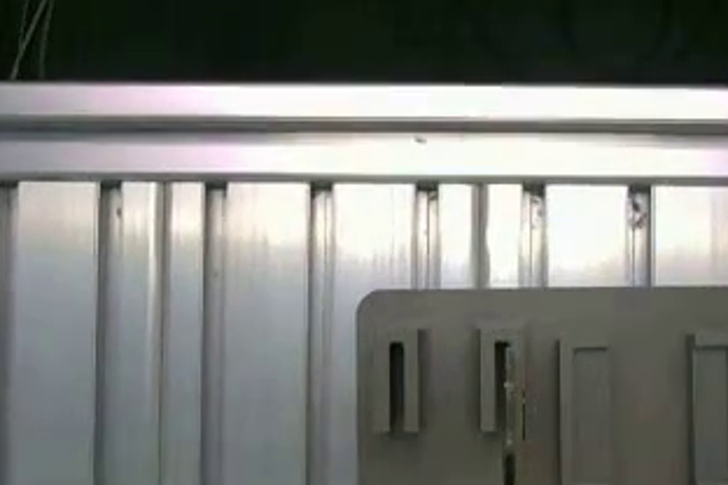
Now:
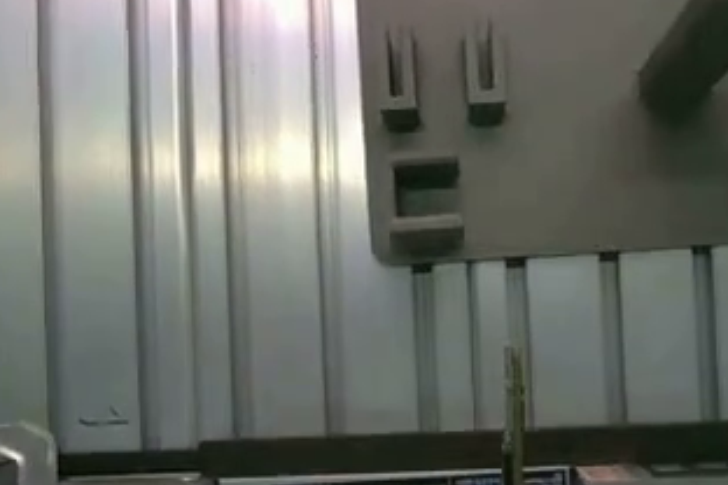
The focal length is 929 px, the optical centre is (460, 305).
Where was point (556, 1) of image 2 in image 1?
out of view
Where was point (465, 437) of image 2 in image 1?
out of view
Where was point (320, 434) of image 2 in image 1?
out of view
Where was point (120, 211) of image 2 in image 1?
out of view
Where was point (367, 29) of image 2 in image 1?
out of view
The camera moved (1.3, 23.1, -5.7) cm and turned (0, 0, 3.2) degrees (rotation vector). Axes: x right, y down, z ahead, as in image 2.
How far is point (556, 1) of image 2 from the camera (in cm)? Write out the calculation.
Match in image 1: out of view, so can't triangulate
Depth by eye ≈ 39.1 cm
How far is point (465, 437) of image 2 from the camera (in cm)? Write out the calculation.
Match in image 1: out of view, so can't triangulate
Depth by eye ≈ 37.6 cm
